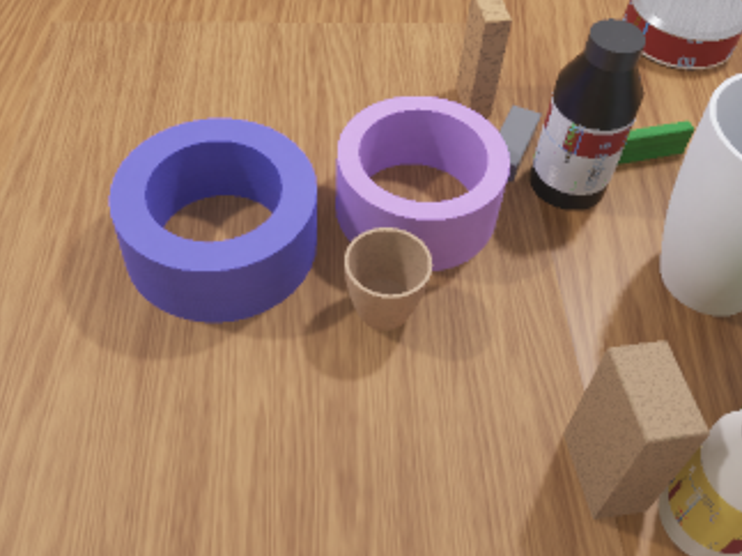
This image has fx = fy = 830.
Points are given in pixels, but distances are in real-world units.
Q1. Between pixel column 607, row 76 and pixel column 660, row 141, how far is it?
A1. About 113 millimeters.

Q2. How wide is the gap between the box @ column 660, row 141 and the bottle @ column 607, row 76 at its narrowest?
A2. About 5 millimeters.

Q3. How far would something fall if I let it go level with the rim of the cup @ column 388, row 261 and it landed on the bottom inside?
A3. About 36 millimeters.

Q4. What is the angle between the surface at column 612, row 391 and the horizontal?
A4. About 89°.

